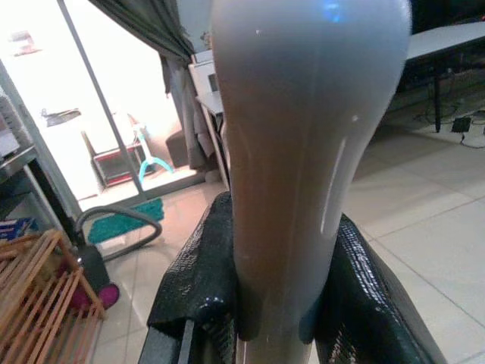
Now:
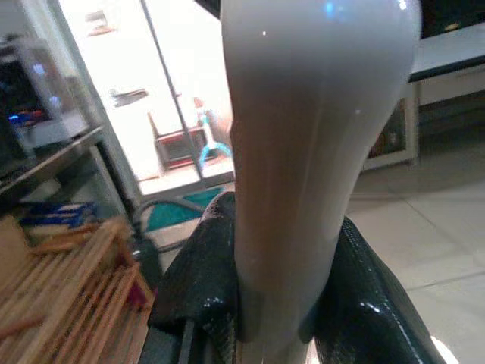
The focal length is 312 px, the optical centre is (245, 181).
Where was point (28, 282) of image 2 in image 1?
out of view
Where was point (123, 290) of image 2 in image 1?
[67, 291]
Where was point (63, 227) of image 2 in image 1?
[1, 241]
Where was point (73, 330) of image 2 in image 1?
[17, 334]
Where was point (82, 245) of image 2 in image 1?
[24, 252]
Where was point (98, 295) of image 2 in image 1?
[41, 301]
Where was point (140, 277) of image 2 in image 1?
[84, 280]
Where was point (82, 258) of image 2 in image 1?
[24, 263]
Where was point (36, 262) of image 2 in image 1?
out of view
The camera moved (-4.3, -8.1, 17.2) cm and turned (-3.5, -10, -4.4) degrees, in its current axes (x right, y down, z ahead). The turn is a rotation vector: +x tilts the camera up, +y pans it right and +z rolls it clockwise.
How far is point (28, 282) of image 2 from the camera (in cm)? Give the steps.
In image 1: out of view, so can't triangulate
Depth ≈ 88.1 cm
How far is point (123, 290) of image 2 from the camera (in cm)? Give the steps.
In image 1: (67, 291)
Lens distortion: small
With the camera's turn undone = (67, 291) rotated by (3.5, 10, 4.4) degrees = (129, 252)
Shift in y = 252 − 290 = -38 px
Pixels from centre = 252 − 181 = 71 px
Depth = (focal length × move down − pixels from centre × move ahead) ÷ shift = (312 × (-8.1) − 71 × 17.2) ÷ (-38) = (-2527.2 − 1221.2) ÷ (-38) = -3748.4 ÷ (-38) = 98.6 cm
